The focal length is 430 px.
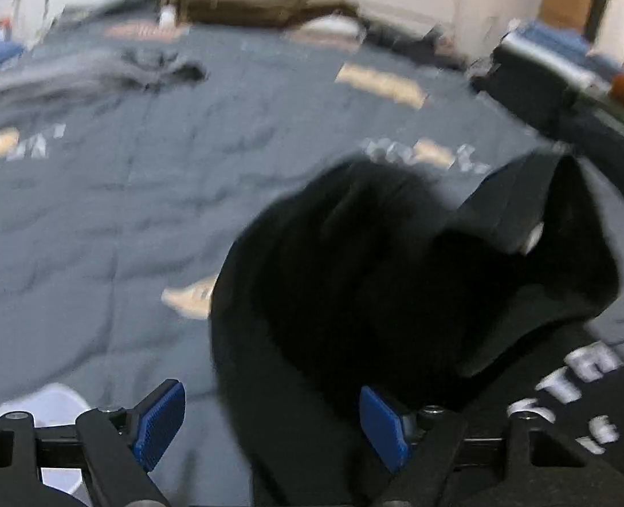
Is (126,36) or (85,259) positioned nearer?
(85,259)

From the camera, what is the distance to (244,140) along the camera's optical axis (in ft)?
1.575

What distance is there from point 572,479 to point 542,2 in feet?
7.870

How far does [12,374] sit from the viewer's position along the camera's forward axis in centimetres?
18.7

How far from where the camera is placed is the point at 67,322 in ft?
0.743

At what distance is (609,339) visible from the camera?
1.077ft

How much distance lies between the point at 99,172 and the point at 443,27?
73.04 inches

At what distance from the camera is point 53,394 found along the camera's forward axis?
18.5 cm

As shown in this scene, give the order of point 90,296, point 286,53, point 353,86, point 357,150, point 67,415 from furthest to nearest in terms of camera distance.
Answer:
point 286,53
point 353,86
point 357,150
point 90,296
point 67,415

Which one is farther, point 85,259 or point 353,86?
point 353,86

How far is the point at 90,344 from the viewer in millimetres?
218

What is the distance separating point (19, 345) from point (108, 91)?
46.9 centimetres

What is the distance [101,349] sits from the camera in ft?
0.711

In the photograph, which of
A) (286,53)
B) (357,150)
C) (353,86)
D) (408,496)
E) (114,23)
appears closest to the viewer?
(408,496)

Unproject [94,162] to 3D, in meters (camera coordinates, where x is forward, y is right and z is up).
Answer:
(0.384, -0.214, 0.095)

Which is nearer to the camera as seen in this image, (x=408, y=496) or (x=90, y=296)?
(x=408, y=496)

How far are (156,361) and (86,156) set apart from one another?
0.279 meters

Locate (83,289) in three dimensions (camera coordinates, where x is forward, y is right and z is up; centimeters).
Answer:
(25.0, -14.7, -2.2)

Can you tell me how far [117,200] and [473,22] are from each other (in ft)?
6.690

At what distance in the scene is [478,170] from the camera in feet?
1.860

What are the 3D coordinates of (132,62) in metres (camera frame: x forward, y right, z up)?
(0.607, -0.283, 0.318)

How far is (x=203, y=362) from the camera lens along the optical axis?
225 millimetres

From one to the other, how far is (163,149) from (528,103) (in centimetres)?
87.9
